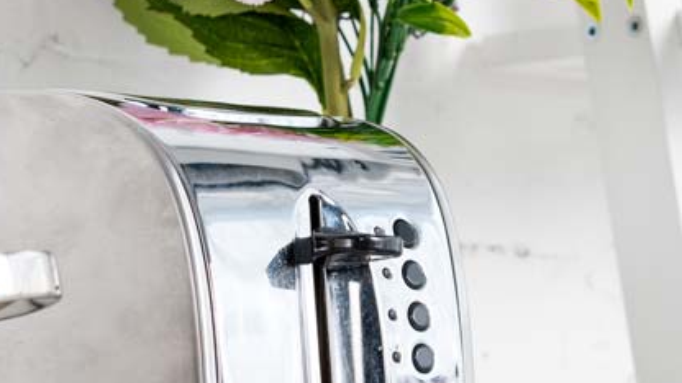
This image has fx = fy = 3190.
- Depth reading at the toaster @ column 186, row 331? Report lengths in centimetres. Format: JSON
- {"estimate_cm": 129}
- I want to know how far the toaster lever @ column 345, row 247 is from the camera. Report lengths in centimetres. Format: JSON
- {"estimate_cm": 132}
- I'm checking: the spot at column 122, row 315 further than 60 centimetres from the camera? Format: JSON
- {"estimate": true}
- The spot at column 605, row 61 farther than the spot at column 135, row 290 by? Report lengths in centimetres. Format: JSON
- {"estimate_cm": 45}
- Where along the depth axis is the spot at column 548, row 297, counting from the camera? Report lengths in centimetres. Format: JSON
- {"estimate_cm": 185}
